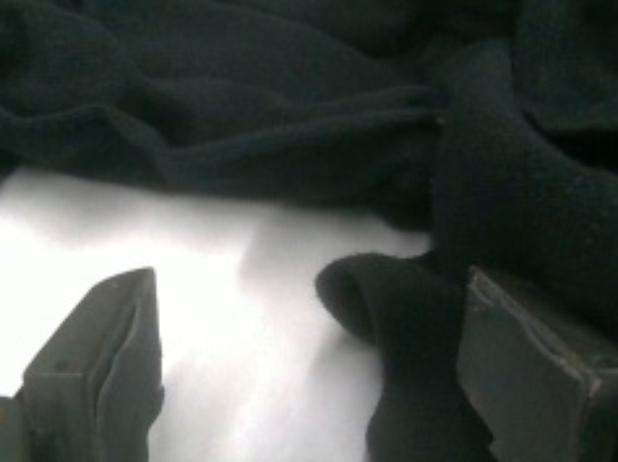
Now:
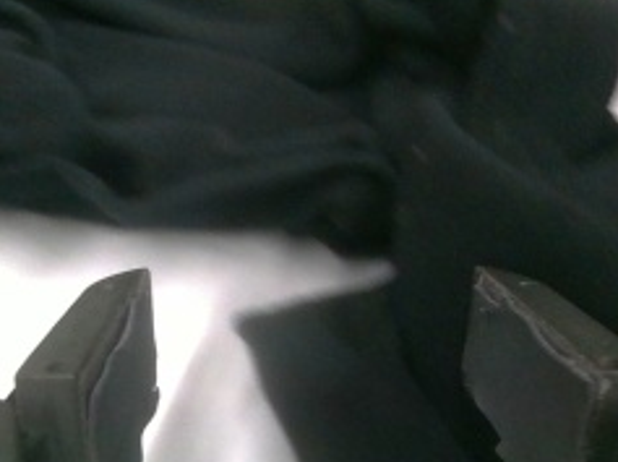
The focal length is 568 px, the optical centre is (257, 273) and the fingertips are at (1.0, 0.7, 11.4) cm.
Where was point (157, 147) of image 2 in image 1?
[204, 107]
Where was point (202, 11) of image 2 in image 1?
out of view
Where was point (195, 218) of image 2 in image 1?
[241, 185]
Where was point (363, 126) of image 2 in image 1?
[419, 95]
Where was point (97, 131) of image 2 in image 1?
[142, 88]
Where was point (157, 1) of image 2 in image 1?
out of view
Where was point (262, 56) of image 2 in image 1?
[310, 21]
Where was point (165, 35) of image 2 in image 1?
out of view
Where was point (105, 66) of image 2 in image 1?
[148, 26]
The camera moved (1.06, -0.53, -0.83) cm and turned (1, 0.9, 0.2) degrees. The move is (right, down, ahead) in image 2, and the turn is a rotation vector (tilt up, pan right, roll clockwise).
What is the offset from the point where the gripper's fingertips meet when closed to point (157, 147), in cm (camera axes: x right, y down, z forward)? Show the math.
Match in image 1: (204, 107)
Lens distortion: small
Corrected for the turn = (204, 107) rotated by (-1, -0.9, -0.2) degrees = (195, 118)
Disparity in x = 195 - 157 = 38 px
Pixels from centre = 195 - 257 = -62 px
Depth = (focal length * move right - pixels from centre * move ahead) / disparity = (568 * 1.06 - (-62) * (-0.83)) / 38 = (602.08 - 51.46) / 38 = 550.62 / 38 = 14.5 cm
Right of the camera = (x - centre x) * depth / focal length = (157 - 257) * 14.5 / 568 = -2.6 cm
Down from the camera = (y - centre y) * depth / focal length = (147 - 273) * 14.5 / 568 = -3.2 cm
Offset = (right, down, depth) - fingertips = (-2.6, -3.2, 14.5) - (1.0, 0.7, 11.4) = (-3.6, -3.9, 3.1) cm
Would the fingertips close on that exact spot? no
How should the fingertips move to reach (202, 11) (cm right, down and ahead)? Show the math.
Match in image 1: out of view, so can't triangulate
Depth: about 17.9 cm
Right of the camera = (x - centre x) * depth / focal length = (202 - 257) * 17.9 / 568 = -1.7 cm
Down from the camera = (y - centre y) * depth / focal length = (11 - 273) * 17.9 / 568 = -8.3 cm
Offset = (right, down, depth) - fingertips = (-1.7, -8.3, 17.9) - (1.0, 0.7, 11.4) = (-2.7, -9.0, 6.5) cm
Would the fingertips close on that exact spot? no
